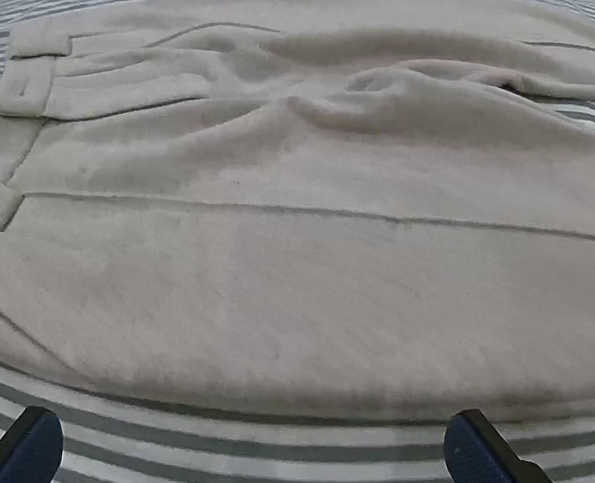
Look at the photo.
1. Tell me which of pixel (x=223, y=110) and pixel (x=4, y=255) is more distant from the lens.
Pixel (x=223, y=110)
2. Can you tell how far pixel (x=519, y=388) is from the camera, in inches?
7.9 inches
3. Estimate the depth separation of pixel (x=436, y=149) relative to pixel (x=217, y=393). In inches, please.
3.7 inches
